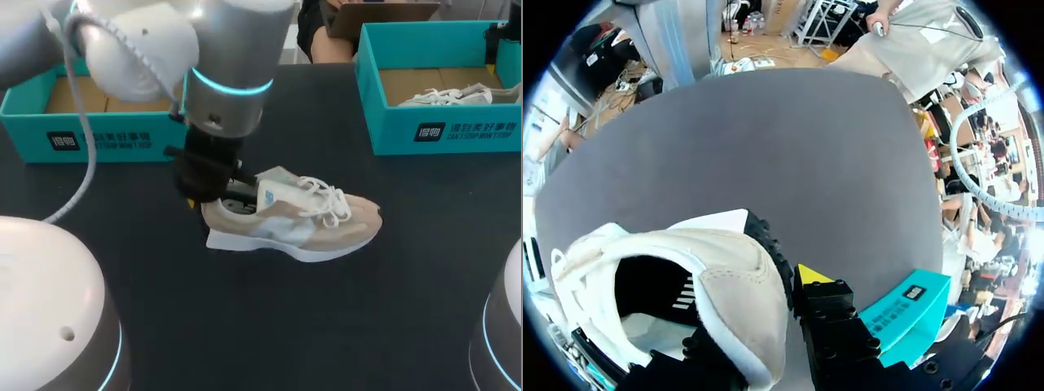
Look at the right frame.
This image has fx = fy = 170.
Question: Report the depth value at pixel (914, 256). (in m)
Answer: 0.389 meters

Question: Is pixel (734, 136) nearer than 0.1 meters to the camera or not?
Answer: no

